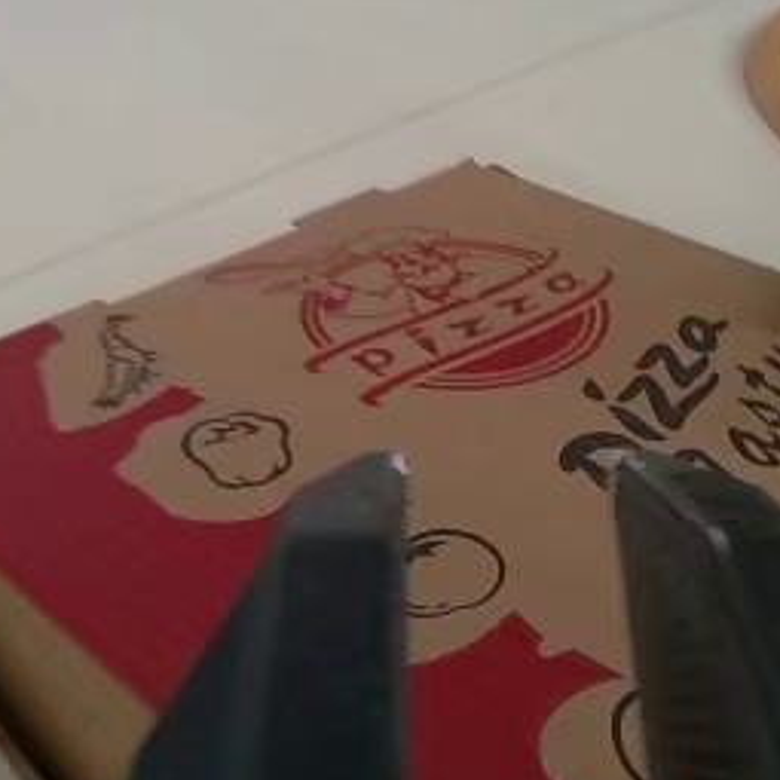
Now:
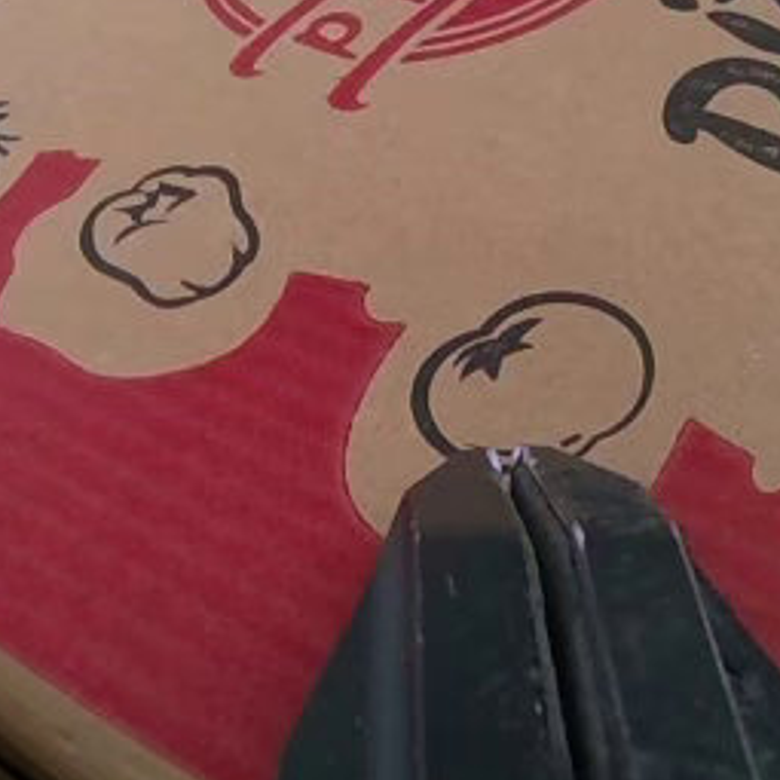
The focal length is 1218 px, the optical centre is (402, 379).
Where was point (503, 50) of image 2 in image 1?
[477, 394]
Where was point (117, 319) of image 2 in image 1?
[193, 487]
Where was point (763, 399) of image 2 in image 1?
[559, 611]
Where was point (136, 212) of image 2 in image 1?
[221, 432]
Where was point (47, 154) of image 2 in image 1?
[175, 388]
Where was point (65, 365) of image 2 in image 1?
[154, 504]
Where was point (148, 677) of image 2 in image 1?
[158, 671]
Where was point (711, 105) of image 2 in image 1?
[590, 455]
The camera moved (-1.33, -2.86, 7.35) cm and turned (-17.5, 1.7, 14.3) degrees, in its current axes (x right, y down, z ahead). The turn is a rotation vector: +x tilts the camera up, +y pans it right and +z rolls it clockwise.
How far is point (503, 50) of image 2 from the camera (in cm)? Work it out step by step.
Same point in image 1: (477, 394)
Lens distortion: small
With the camera's turn undone = (477, 394) rotated by (17.5, -1.7, -14.3) degrees = (397, 0)
Parallax in x = 397 − 503 = -106 px
Pixels from centre = 397 − 402 = -5 px
Depth = (focal length × move right − pixels from centre × move ahead) ÷ parallax = (1218 × (-1.33) − (-5) × 7.35) ÷ (-106) = (-1619.94 − (-36.75)) ÷ (-106) = -1583.19 ÷ (-106) = 14.9 cm
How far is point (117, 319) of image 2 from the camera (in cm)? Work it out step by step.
Same point in image 1: (193, 487)
Lens distortion: small
With the camera's turn undone = (193, 487) rotated by (17.5, -1.7, -14.3) degrees = (139, 169)
Parallax in y = 169 − 319 = -150 px
Pixels from centre = 169 − 379 = -210 px
Depth = (focal length × move down − pixels from centre × move ahead) ÷ parallax = (1218 × (-2.86) − (-210) × 7.35) ÷ (-150) = (-3483.48 − (-1543.5)) ÷ (-150) = -1939.98 ÷ (-150) = 12.9 cm
